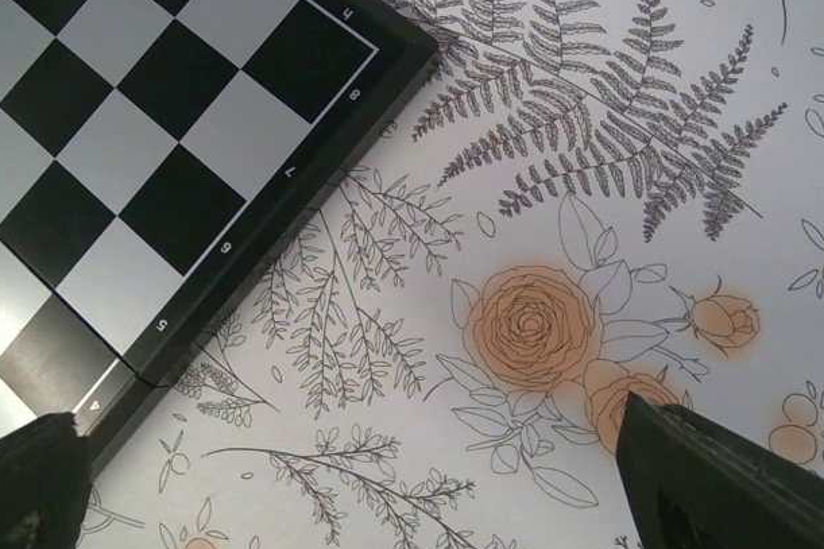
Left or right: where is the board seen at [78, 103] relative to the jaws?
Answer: That's left.
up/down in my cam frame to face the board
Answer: Shift up, then it points at the board.
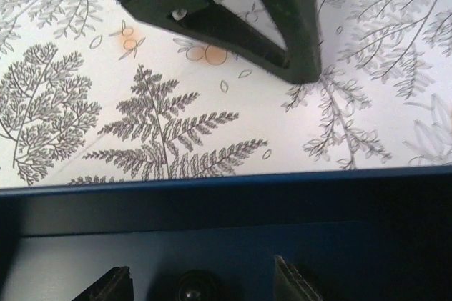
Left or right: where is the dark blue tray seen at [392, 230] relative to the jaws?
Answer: That's right.
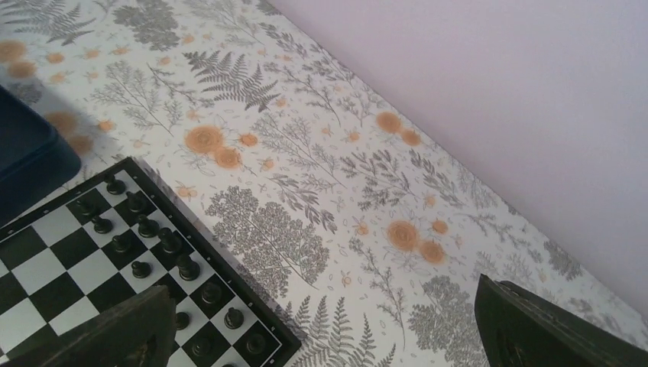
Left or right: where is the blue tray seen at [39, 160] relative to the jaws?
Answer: That's left.
